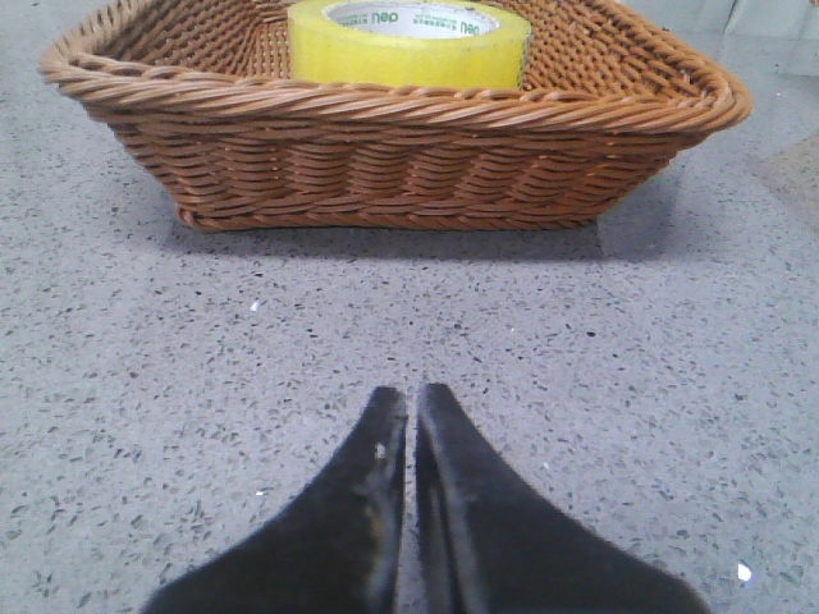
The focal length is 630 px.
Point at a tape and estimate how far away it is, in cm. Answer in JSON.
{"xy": [407, 42], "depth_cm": 25.1}
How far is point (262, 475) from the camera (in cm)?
15.9
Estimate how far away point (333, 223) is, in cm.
25.0
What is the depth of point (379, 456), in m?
0.084
